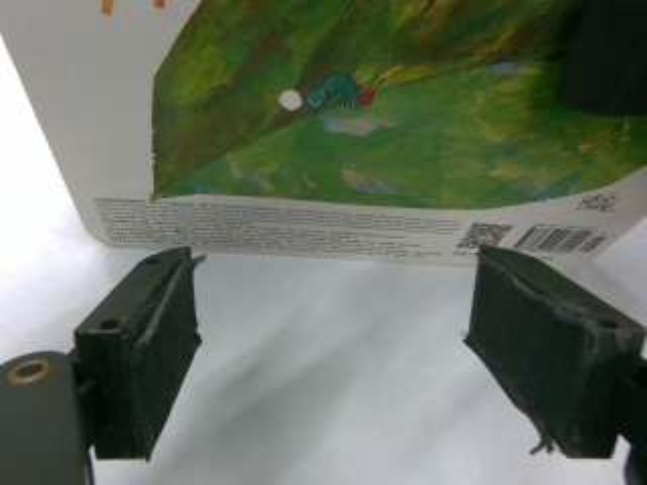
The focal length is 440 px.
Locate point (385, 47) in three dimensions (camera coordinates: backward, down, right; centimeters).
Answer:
(-9.3, -4.1, 1.3)

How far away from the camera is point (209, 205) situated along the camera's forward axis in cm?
13.3

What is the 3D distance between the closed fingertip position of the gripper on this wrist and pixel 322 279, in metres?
0.04

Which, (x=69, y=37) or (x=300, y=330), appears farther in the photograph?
(x=300, y=330)

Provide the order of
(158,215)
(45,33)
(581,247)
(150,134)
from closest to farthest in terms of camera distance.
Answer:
(45,33), (150,134), (158,215), (581,247)

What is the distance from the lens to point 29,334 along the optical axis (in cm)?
12.6

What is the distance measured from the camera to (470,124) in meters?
0.11

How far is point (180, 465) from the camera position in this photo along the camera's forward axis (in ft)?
0.37

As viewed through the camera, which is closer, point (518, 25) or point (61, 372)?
point (61, 372)

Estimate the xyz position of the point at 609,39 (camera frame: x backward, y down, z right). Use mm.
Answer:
(-83, -37, 53)

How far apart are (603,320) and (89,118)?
0.372ft

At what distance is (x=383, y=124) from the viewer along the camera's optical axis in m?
0.11

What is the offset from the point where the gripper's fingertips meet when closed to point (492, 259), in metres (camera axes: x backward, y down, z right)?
(0.021, -0.004, 0.032)

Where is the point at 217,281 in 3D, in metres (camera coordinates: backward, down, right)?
(-0.149, 0.014, -0.036)

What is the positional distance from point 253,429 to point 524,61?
11.5 centimetres

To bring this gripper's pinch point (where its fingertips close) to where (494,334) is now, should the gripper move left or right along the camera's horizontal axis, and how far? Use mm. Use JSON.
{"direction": "right", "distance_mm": 31}

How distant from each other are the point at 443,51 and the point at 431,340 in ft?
0.31

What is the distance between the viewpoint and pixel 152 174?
0.12 meters

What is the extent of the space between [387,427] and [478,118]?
0.294ft

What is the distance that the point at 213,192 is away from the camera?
0.421ft

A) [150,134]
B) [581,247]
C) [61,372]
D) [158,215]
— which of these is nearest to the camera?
[61,372]

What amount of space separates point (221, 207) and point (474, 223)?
0.263 ft

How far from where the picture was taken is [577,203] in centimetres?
14.0

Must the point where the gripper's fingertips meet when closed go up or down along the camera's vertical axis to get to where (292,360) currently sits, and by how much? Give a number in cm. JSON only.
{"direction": "down", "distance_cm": 2.9}

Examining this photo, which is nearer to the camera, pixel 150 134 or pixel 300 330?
pixel 150 134

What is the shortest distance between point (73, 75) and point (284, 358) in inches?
3.75

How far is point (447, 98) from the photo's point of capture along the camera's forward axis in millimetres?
105
